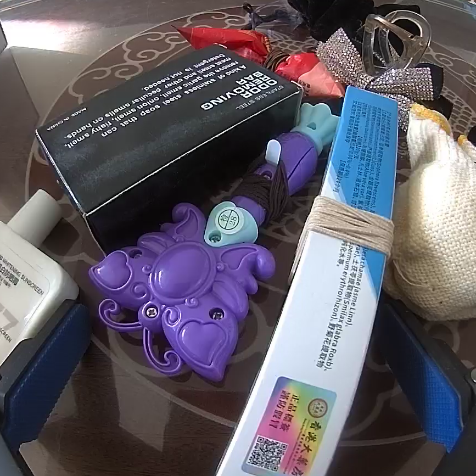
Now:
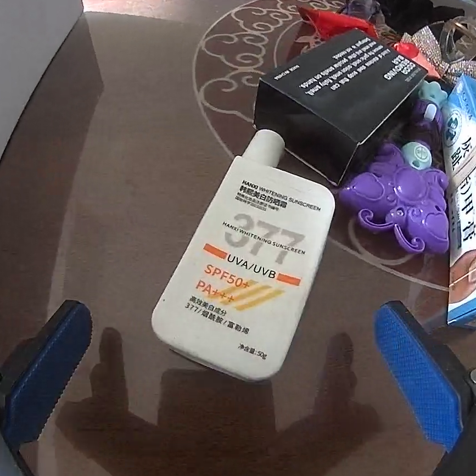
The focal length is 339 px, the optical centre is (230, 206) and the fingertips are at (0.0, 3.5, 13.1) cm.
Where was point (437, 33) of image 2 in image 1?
[358, 36]
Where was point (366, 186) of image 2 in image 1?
[109, 269]
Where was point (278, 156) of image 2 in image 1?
[44, 221]
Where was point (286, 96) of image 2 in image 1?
[46, 152]
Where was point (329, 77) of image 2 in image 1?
[111, 119]
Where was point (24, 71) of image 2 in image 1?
out of view
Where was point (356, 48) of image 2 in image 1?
[191, 70]
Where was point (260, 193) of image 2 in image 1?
[2, 265]
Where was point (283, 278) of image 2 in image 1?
out of view
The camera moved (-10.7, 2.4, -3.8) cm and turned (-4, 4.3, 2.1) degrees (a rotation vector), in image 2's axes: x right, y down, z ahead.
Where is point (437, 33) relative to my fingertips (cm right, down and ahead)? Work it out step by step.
Same point in image 1: (358, 36)
Lens distortion: too large to triangulate
Depth ≈ 21.1 cm
Right of the camera ≈ 16.9 cm
Down from the camera ≈ -14.1 cm
From the fingertips = (right, down, depth) - fingertips = (16.9, -14.1, 21.1) - (0.0, 3.5, 13.1) = (16.9, -17.6, 8.0) cm
Between the fingers? no
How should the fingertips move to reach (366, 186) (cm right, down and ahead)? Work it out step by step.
Same point in image 1: (109, 269)
Lens distortion: small
Without the rotation = (109, 269) rotated by (4, -4.3, -2.1) degrees = (83, 251)
Parallax in x = 83 - 366 = -283 px
Pixels from centre = 83 - 230 = -147 px
Depth = (focal length * move right - pixels from centre * move ahead) / parallax = (339 * (-10.7) - (-147) * (-3.8)) / (-283) = (-3627.3 - 558.6) / (-283) = -4185.9 / (-283) = 14.8 cm
Right of the camera ≈ 6.3 cm
Down from the camera ≈ -0.9 cm
From the fingertips = (right, down, depth) - fingertips = (6.3, -0.9, 14.8) - (0.0, 3.5, 13.1) = (6.3, -4.4, 1.7) cm
Between the fingers? no
